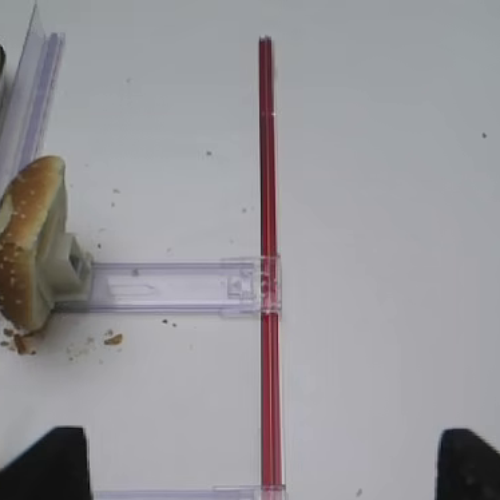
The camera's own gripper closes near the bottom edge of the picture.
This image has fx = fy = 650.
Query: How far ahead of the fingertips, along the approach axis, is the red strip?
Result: 214 millimetres
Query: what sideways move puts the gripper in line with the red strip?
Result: Right by 5 millimetres
